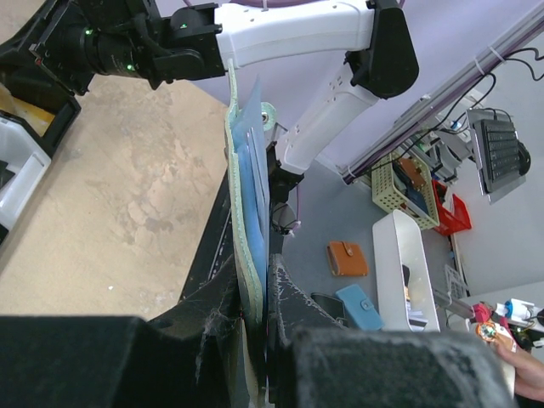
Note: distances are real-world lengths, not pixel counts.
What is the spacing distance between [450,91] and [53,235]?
2.645ft

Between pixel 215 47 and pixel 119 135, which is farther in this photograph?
pixel 119 135

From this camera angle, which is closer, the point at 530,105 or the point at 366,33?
the point at 366,33

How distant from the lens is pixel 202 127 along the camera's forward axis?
73.7 cm

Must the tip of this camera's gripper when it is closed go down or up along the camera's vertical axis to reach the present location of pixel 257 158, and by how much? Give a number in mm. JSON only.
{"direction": "up", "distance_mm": 42}

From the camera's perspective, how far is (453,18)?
2.153 ft

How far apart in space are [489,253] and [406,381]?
3.247 meters

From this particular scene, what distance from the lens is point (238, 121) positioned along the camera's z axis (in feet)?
0.397

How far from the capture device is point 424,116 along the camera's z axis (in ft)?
2.572

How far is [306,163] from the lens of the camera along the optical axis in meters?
0.577

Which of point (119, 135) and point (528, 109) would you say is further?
point (528, 109)

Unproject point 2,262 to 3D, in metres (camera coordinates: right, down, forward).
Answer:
(-0.338, 0.068, 0.402)

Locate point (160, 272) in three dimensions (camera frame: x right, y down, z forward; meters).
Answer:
(-0.181, 0.102, 0.514)

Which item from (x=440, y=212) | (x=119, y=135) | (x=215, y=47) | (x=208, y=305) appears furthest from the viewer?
(x=440, y=212)

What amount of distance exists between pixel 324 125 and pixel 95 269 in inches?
15.50

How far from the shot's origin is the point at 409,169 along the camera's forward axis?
1.094 meters

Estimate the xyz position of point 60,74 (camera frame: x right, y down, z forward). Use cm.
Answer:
(-27.0, -16.6, 40.9)

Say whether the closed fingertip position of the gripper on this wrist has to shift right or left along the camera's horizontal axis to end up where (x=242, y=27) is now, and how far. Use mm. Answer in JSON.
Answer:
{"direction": "left", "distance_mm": 29}

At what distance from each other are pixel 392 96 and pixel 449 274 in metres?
2.720

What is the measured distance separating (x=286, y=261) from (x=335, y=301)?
0.127 metres

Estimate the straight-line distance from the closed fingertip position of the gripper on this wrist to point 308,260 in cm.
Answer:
56.7

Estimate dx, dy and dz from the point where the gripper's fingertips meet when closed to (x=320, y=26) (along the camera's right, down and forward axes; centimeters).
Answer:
(5.8, -23.0, 22.5)

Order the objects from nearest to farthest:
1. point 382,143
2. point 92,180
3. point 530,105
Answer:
point 92,180 < point 382,143 < point 530,105

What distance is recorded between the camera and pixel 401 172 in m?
1.040

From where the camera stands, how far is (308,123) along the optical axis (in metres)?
0.521

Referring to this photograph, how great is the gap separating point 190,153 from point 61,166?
9.31 inches

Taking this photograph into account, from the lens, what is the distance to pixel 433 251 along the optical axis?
2783 millimetres
